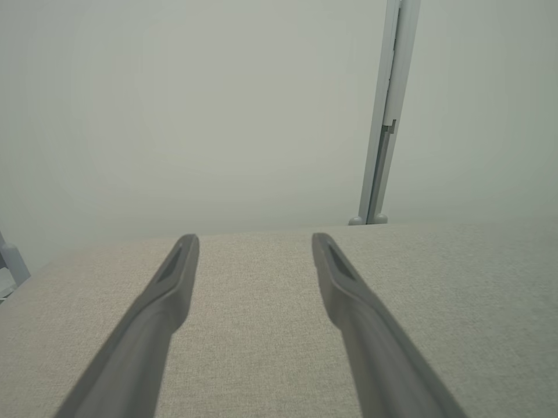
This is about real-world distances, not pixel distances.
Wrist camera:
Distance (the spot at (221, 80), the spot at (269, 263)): 44.9cm.
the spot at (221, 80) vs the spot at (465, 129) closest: The spot at (221, 80).
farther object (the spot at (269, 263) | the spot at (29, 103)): The spot at (29, 103).
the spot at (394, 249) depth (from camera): 43.0cm.
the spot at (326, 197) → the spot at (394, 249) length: 37.6cm.
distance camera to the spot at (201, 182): 71.2cm.
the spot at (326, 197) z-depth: 79.1cm.
